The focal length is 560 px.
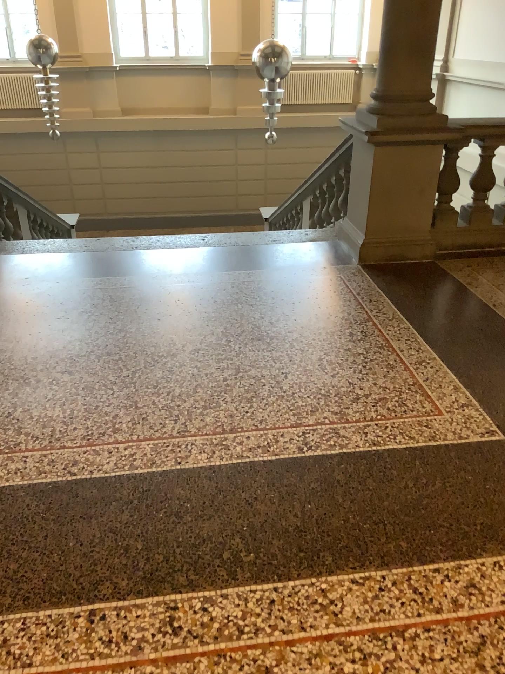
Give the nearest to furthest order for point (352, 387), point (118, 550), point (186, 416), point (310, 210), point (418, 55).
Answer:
point (118, 550)
point (186, 416)
point (352, 387)
point (418, 55)
point (310, 210)

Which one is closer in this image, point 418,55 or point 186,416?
point 186,416

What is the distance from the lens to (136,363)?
9.12 ft

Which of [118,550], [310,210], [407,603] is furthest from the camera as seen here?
[310,210]

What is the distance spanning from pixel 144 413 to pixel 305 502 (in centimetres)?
83

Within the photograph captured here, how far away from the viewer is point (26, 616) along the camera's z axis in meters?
1.57

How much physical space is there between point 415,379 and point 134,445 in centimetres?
134

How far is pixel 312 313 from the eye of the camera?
3293 mm

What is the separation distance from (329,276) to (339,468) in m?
1.91

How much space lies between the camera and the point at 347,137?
4055 mm

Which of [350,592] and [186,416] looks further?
[186,416]

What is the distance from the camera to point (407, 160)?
148 inches

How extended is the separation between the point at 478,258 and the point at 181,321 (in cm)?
235

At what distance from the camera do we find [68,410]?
7.97 feet

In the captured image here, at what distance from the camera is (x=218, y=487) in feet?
6.63

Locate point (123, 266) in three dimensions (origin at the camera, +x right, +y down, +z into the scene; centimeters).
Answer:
(-91, -46, 400)

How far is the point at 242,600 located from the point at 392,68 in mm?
3279

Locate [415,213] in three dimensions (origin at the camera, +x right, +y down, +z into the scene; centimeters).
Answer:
(116, -82, 396)

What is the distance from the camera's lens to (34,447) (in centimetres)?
221

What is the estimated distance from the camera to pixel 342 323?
3172 mm

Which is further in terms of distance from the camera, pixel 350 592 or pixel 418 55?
pixel 418 55

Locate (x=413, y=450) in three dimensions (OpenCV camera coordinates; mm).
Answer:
(636, 474, 2201)

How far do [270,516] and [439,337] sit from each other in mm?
1593
